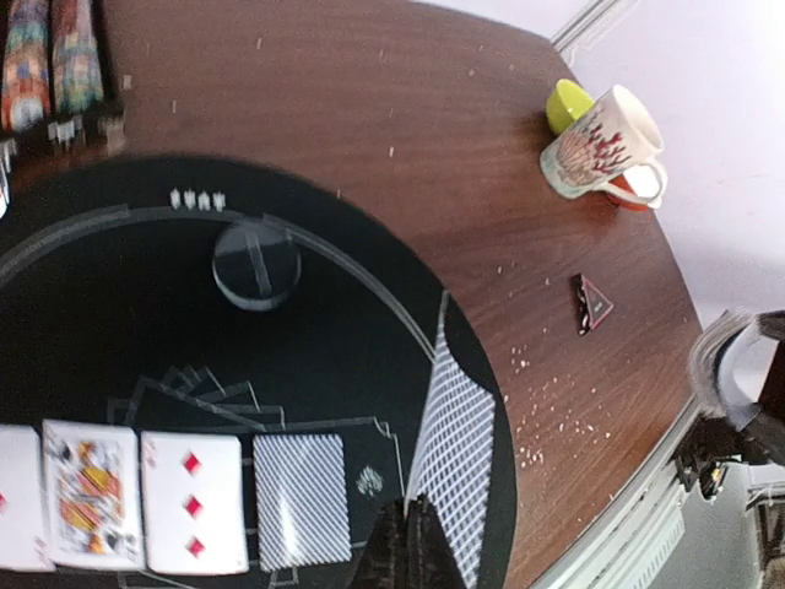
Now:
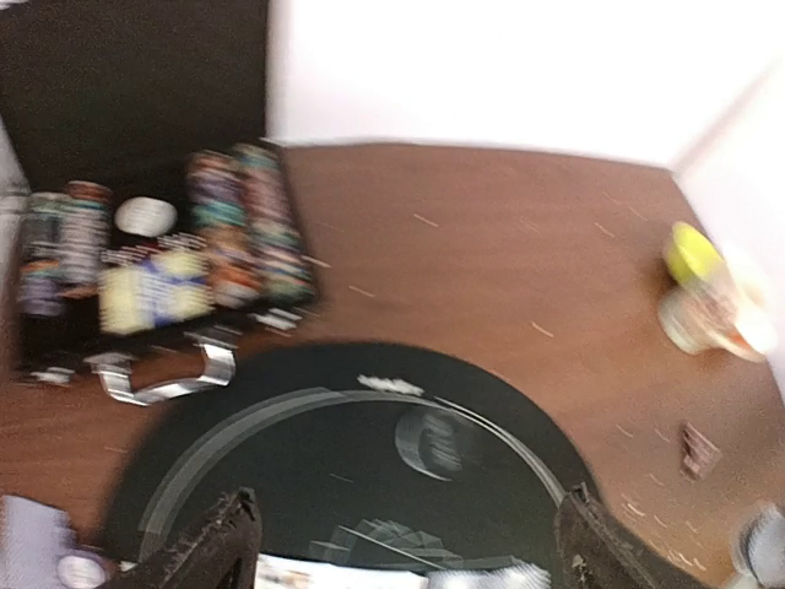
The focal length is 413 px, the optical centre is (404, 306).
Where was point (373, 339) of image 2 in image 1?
[188, 153]
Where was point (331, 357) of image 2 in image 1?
[136, 173]
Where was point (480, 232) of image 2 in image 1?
[327, 57]
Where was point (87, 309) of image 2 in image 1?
out of view
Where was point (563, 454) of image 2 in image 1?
[425, 289]
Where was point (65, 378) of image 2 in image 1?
out of view
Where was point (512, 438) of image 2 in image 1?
[356, 265]
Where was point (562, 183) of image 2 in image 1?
[429, 28]
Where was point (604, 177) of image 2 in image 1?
[478, 32]
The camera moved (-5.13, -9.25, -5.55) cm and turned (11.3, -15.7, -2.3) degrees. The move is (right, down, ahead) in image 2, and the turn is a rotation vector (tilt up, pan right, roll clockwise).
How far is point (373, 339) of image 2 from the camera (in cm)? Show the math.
In image 1: (188, 153)
Lens distortion: too large to triangulate
Depth by eye ≈ 38.0 cm
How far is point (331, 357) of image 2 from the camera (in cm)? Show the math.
In image 1: (136, 173)
Lens distortion: too large to triangulate
Depth by eye ≈ 35.8 cm
